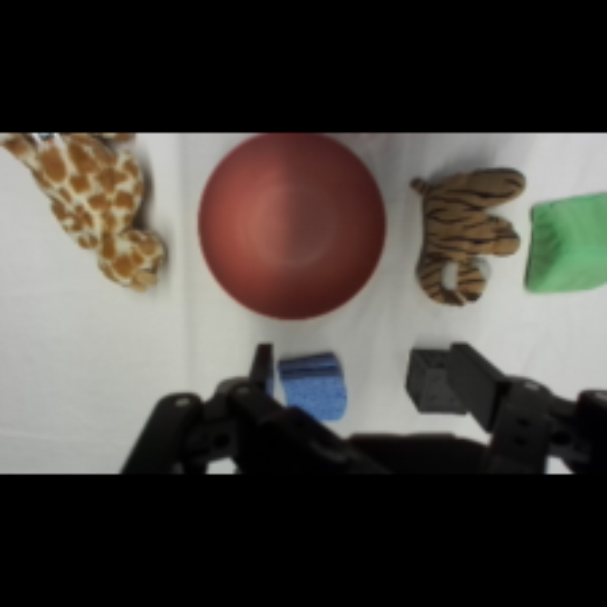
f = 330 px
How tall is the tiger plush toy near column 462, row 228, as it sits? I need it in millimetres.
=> 76
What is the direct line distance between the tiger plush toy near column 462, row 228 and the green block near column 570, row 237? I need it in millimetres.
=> 113
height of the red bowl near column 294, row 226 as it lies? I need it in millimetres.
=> 53
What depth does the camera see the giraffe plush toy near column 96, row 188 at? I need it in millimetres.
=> 309
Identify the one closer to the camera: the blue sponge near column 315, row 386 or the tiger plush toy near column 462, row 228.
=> tiger plush toy
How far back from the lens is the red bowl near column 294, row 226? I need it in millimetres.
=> 364
